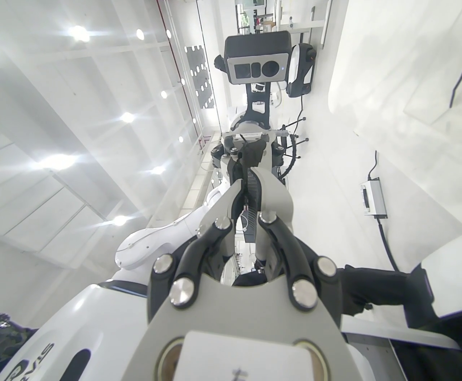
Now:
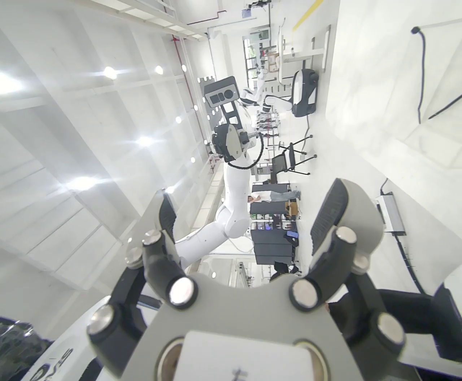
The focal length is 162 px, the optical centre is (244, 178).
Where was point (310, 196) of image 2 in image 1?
[299, 179]
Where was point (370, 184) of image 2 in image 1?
[359, 171]
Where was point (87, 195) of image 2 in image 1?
[67, 174]
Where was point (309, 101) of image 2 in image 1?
[305, 81]
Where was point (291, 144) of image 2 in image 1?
[284, 126]
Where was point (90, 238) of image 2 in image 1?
[74, 219]
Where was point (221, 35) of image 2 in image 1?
out of view
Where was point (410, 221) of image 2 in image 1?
[392, 205]
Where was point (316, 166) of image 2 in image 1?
[307, 150]
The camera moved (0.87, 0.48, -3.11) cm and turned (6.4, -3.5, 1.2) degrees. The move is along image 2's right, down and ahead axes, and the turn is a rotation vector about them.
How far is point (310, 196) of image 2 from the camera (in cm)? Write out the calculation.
Match in image 1: (299, 179)
Lens distortion: small
With the camera's turn undone = (299, 179) rotated by (-6.4, 3.5, -1.2) degrees = (311, 196)
Disparity in x = 311 - 310 = 1 px, too small to triangulate
Depth by eye ≈ 316.5 cm
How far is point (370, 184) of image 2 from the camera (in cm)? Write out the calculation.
Match in image 1: (359, 171)
Lens distortion: small
With the camera's turn undone = (359, 171) rotated by (-6.4, 3.5, -1.2) degrees = (375, 187)
Disparity in x = 375 - 370 = 5 px, too small to triangulate
Depth by eye ≈ 132.6 cm
